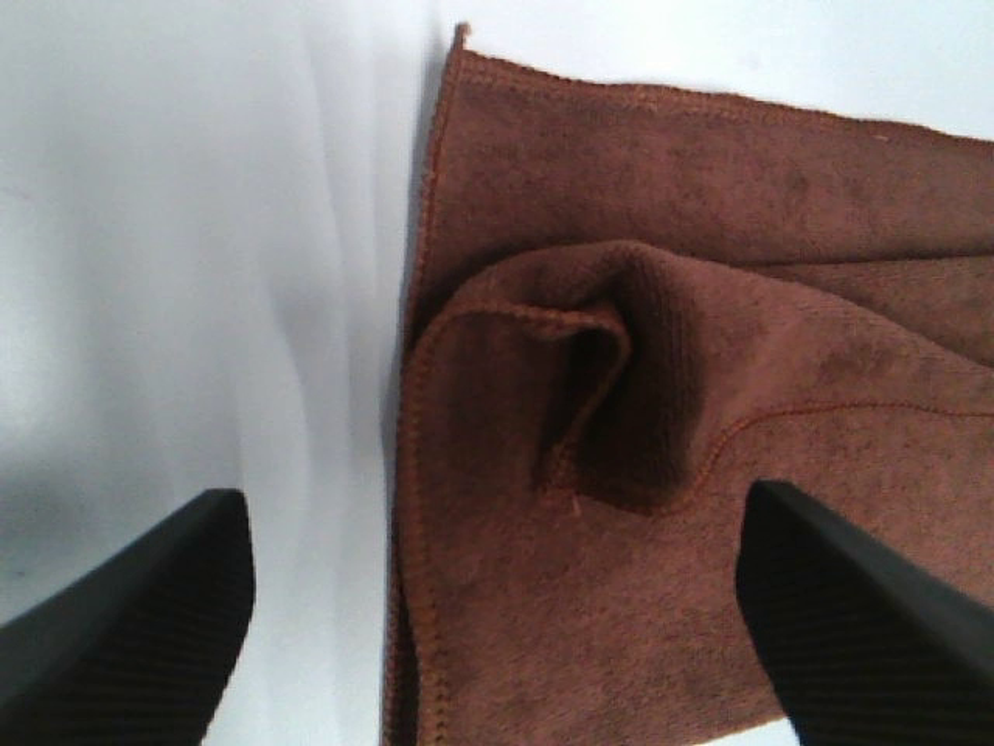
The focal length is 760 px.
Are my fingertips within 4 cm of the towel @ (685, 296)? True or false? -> false
